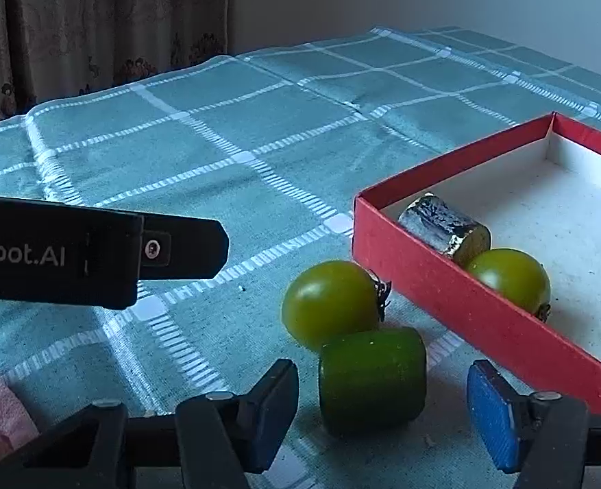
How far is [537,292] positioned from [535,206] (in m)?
0.11

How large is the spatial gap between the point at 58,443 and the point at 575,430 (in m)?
0.09

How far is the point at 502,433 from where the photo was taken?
0.299 ft

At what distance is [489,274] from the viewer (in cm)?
17.8

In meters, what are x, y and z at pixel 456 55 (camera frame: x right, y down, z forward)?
(0.165, -0.210, 0.518)

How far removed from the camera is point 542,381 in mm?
162

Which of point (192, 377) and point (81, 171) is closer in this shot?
point (192, 377)

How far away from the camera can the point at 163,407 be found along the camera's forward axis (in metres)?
0.17

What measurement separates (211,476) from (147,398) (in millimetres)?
111

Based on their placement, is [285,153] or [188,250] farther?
[285,153]

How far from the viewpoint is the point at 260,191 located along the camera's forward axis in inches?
11.12

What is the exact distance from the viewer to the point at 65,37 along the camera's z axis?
731mm

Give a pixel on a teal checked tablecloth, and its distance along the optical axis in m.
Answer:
(223, 134), 0.340 m

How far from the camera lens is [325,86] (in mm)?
416

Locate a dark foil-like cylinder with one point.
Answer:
(442, 228)

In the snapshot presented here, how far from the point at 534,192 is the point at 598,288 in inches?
3.38

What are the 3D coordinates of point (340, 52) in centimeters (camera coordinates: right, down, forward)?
(3.7, -20.1, 51.2)

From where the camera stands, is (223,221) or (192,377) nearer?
(192,377)

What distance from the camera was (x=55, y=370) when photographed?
17.6 centimetres
